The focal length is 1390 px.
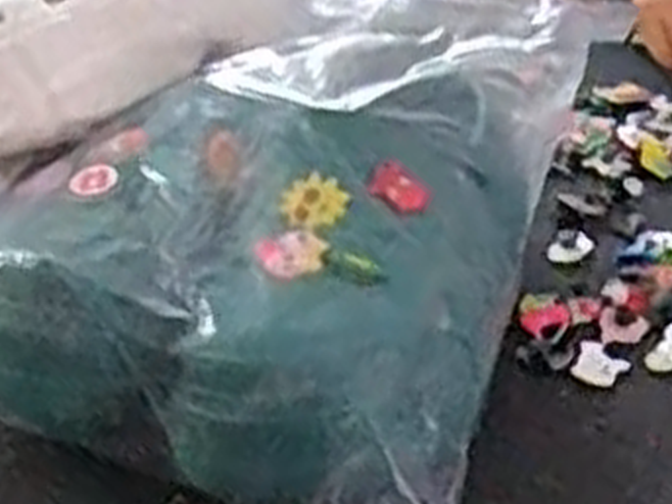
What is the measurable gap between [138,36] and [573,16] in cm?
21.9

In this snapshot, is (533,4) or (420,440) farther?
(533,4)

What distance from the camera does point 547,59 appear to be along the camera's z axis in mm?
690

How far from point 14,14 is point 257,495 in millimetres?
245

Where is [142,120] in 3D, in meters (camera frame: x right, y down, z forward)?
(-0.087, -0.059, 0.620)

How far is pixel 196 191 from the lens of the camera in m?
0.58

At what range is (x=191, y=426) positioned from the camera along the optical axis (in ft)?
1.75

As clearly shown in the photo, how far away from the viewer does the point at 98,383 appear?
0.55 metres

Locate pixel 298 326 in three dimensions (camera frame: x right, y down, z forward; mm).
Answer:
(-14, 28, 524)

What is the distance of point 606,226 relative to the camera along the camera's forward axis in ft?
2.46

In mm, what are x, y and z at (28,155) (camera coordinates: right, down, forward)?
(-135, -42, 606)

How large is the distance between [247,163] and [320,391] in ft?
0.38

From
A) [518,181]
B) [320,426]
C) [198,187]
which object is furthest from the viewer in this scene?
[518,181]

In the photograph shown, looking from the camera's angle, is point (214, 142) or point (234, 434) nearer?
point (234, 434)

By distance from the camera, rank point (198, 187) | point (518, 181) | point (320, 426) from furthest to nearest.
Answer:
point (518, 181) > point (198, 187) > point (320, 426)

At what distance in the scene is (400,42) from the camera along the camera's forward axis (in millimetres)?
695

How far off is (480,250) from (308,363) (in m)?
0.12

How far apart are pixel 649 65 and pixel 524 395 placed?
0.38 meters

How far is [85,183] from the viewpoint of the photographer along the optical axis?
583mm

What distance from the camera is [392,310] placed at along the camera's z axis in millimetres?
532

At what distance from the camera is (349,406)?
1.663 feet

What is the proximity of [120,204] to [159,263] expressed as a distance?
39mm

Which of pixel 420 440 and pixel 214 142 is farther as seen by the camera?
pixel 214 142
